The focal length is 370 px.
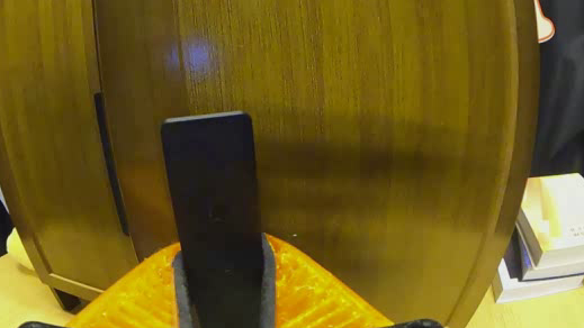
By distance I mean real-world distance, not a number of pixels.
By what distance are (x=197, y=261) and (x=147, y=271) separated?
0.02 meters

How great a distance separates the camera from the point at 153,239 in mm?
144

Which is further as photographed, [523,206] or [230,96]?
[523,206]

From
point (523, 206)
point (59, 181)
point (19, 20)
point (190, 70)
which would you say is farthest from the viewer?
point (523, 206)

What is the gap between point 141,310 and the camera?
0.285 ft

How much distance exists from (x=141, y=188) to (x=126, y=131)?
0.087ft

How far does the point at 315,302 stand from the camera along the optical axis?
3.83 inches

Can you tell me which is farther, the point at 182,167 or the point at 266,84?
the point at 266,84

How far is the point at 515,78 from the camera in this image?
0.18 meters

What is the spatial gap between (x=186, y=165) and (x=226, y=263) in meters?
0.04

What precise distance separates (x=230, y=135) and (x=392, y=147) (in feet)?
0.29

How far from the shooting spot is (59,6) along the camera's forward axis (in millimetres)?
230

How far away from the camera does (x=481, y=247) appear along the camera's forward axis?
23.1 centimetres

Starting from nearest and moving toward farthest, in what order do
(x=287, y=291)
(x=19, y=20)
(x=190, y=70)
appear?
1. (x=287, y=291)
2. (x=190, y=70)
3. (x=19, y=20)

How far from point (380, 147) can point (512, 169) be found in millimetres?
113

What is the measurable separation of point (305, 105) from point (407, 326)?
0.339 feet

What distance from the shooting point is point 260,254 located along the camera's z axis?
0.12m

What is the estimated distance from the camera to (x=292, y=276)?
4.35 inches

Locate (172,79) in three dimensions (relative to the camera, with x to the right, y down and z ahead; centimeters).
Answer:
(-4.5, -3.6, 12.7)

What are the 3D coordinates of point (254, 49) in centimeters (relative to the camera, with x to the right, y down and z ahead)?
(-1.4, -5.0, 13.3)

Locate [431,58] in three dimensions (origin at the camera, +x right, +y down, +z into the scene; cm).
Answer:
(6.7, -5.2, 15.5)

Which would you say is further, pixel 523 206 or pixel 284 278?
pixel 523 206

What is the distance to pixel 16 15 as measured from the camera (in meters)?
0.24
